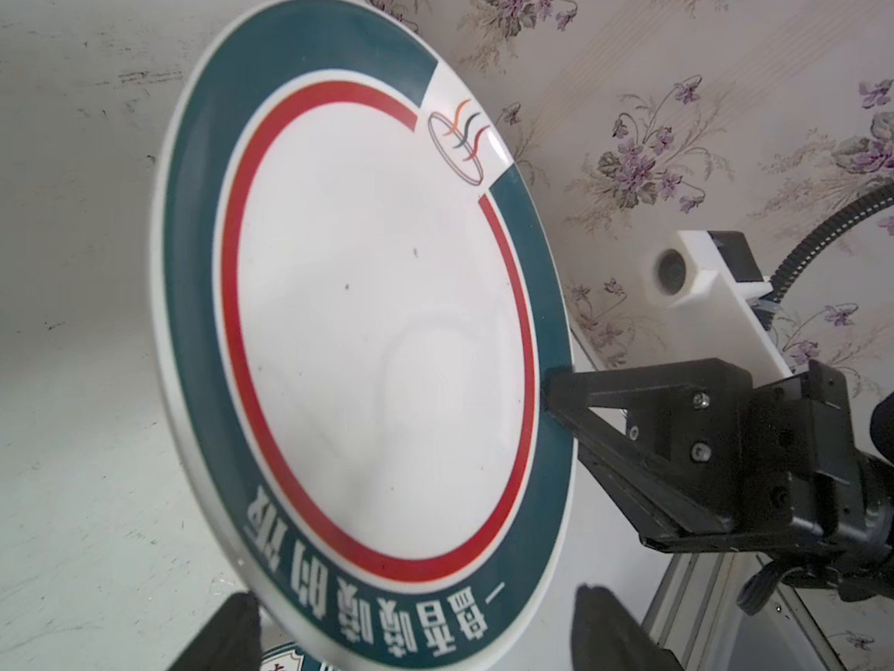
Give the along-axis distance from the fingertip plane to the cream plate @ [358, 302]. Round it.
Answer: ~8 cm.
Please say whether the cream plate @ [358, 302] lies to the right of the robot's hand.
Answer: No.
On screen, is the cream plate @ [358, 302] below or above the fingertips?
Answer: Above.
